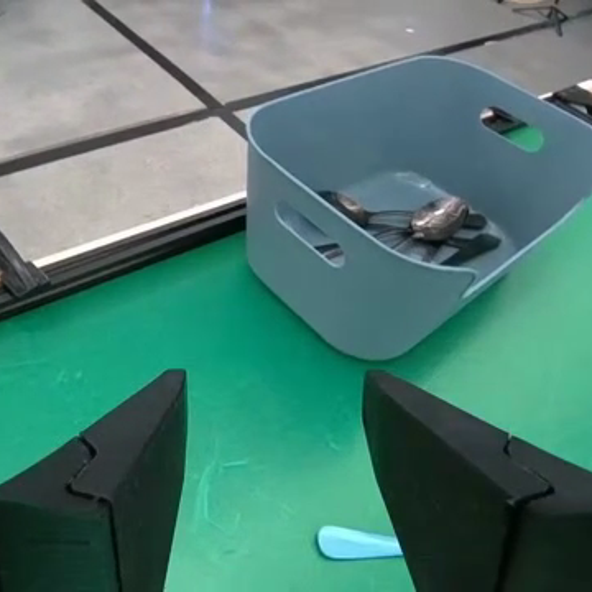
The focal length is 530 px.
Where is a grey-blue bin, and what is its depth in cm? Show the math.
Location: (388, 122)
Endpoints: (324, 85), (495, 278)
Span in pixels = √((495 - 324)² + (278 - 85)²) = 258 px
True span ≈ 21.7 cm
Depth = focal length · true span / span in pixels = 530 · 21.7 / 258 = 44.6 cm
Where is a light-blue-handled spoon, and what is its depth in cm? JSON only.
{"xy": [344, 543], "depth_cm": 29.2}
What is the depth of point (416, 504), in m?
0.083
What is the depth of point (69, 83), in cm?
216.1
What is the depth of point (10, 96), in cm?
204.3
